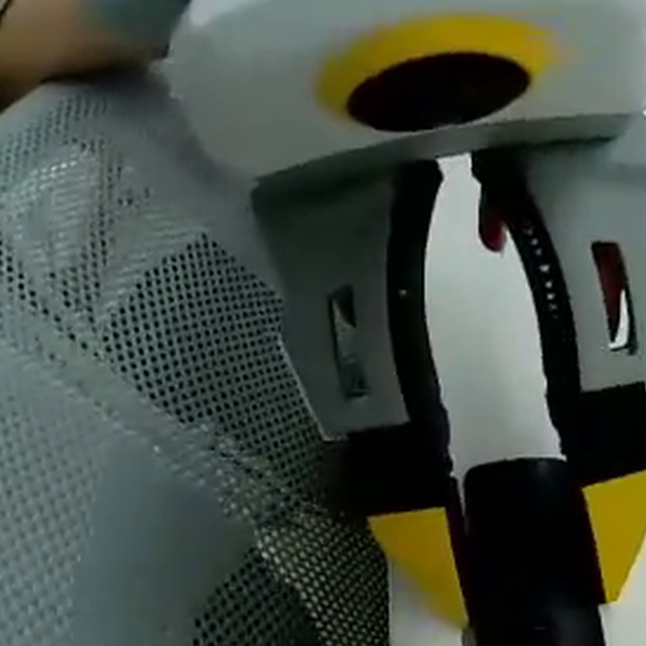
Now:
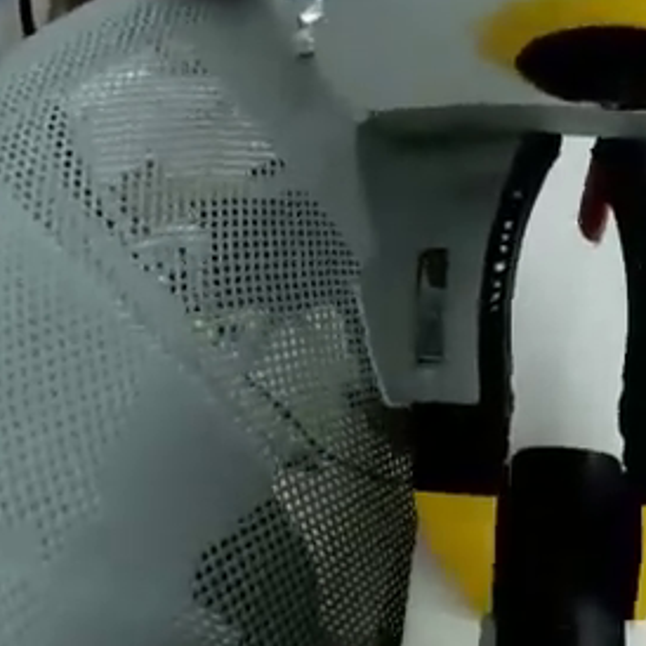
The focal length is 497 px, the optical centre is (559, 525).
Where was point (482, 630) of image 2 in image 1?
[463, 643]
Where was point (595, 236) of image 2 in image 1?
[497, 246]
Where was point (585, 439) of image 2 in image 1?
[533, 445]
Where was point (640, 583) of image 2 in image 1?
[601, 567]
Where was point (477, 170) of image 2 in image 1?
[367, 209]
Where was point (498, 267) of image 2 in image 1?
[402, 293]
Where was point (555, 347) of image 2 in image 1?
[492, 365]
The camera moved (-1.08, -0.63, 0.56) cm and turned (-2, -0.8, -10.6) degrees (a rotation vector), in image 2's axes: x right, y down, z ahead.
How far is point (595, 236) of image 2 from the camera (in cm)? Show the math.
Same point in image 1: (497, 246)
Lens distortion: too large to triangulate
Estimated depth ≈ 13.7 cm
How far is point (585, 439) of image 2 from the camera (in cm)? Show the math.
Same point in image 1: (533, 445)
Lens distortion: small
Without the rotation = (533, 445) rotated by (2, 0.8, 10.6) degrees = (557, 424)
Parallax in x = 557 − 585 = -28 px
Pixels from centre = 557 − 559 = -2 px
Depth = (focal length × move right − pixels from centre × move ahead) ÷ parallax = (497 × (-1.08) − (-2) × 0.56) ÷ (-28) = (-536.76 − (-1.12)) ÷ (-28) = -535.64 ÷ (-28) = 19.1 cm
